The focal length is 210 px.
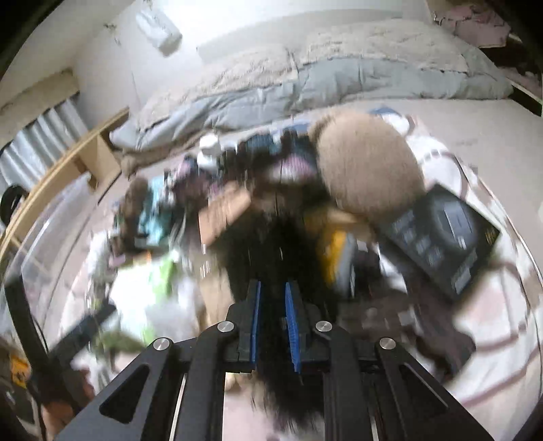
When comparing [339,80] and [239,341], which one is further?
[339,80]

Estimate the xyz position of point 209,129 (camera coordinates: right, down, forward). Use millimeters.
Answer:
(-226, -370, 657)

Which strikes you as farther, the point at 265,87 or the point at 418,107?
the point at 265,87

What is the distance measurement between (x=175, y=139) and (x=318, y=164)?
27.34 inches

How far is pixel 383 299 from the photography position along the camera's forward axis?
15.4 cm

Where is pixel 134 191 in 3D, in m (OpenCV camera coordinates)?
(-0.219, -0.066, 0.273)

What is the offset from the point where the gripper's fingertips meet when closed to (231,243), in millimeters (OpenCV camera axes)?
(-37, -28, 49)

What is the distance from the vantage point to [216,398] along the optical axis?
0.05 metres

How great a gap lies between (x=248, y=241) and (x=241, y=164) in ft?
0.24

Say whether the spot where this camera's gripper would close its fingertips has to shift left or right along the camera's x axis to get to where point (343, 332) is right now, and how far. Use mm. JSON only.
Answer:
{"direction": "right", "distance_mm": 27}

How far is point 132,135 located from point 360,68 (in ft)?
2.92

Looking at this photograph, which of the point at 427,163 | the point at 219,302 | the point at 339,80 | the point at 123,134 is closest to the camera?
the point at 219,302

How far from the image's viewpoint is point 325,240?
0.21 meters

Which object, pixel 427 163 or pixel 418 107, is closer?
pixel 427 163

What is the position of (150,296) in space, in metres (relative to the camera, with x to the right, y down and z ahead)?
(-0.132, 0.069, 0.190)

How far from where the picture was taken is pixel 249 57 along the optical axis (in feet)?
1.79

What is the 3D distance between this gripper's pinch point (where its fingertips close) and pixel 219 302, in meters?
0.06

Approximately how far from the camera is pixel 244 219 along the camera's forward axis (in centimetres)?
18.0

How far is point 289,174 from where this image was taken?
0.19m

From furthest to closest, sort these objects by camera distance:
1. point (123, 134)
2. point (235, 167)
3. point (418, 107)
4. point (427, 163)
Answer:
point (123, 134), point (418, 107), point (427, 163), point (235, 167)

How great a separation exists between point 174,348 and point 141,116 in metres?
0.96

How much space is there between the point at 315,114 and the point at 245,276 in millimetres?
554

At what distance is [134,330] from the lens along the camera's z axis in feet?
0.55

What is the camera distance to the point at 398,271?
17.0 cm

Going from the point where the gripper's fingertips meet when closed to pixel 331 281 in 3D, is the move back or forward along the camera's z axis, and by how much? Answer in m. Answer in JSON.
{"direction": "forward", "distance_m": 0.035}

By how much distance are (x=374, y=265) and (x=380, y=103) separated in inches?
21.99

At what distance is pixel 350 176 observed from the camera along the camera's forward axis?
187 mm
